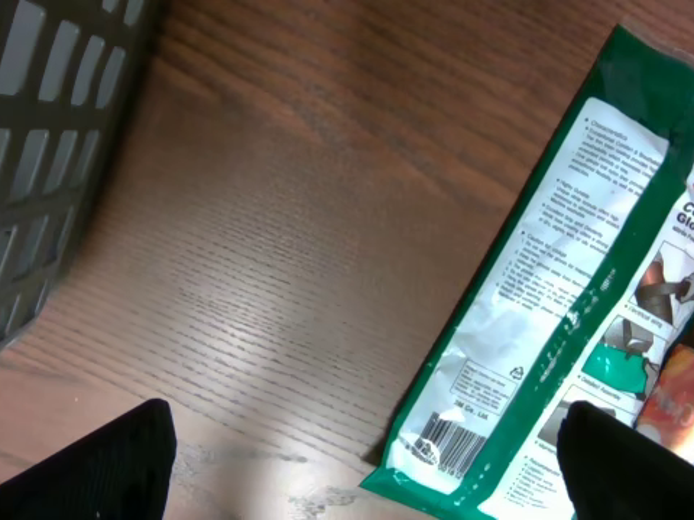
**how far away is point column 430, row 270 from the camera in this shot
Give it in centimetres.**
About 26.9 centimetres.

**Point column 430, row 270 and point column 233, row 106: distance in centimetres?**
About 14.0 centimetres.

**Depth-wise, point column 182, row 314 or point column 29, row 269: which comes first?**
Point column 29, row 269.

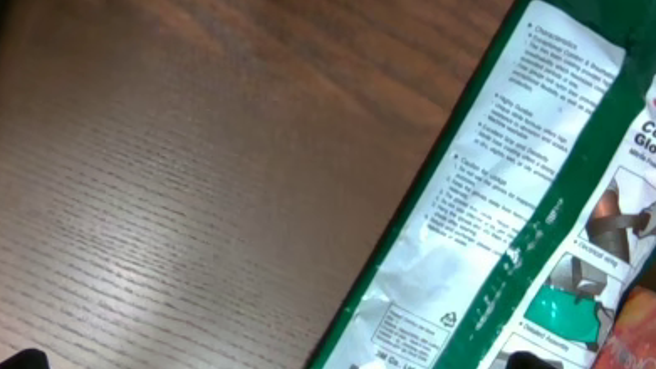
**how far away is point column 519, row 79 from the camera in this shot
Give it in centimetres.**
About 26.4 centimetres.

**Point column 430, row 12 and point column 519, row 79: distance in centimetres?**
About 5.2 centimetres.

